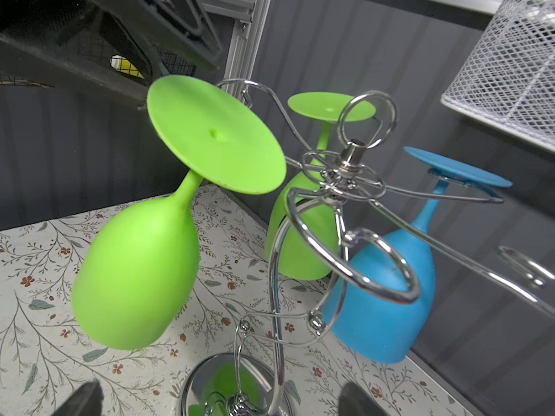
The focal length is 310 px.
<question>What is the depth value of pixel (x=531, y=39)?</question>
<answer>0.34 m.</answer>
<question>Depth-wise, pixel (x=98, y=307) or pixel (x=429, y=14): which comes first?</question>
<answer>Pixel (x=98, y=307).</answer>
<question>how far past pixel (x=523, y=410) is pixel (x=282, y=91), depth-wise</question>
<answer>0.16 m.</answer>
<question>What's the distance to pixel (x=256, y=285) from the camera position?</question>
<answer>0.56 m.</answer>
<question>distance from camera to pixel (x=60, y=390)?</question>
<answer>0.31 m.</answer>
